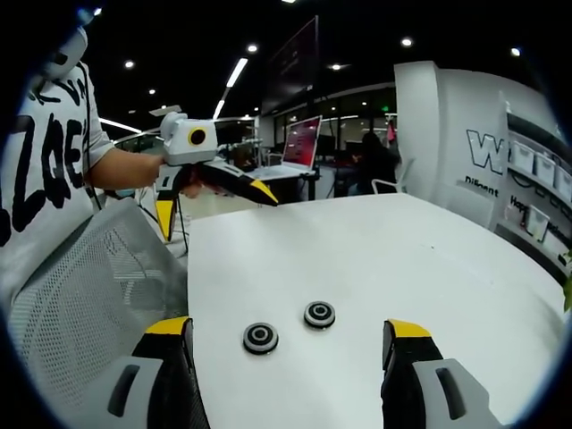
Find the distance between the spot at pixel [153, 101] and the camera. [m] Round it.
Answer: From where the picture was taken, the spot at pixel [153, 101] is about 2.51 m away.
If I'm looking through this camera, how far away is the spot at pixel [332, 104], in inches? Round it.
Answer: In camera coordinates, the spot at pixel [332, 104] has a depth of 141 in.
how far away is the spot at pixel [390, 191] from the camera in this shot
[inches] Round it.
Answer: Looking through the camera, the spot at pixel [390, 191] is about 71 in away.
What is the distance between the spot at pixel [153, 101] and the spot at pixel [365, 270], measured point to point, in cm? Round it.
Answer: The spot at pixel [153, 101] and the spot at pixel [365, 270] are 458 cm apart.
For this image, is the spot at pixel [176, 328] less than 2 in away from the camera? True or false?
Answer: False
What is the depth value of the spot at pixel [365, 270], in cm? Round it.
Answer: In camera coordinates, the spot at pixel [365, 270] has a depth of 35 cm.
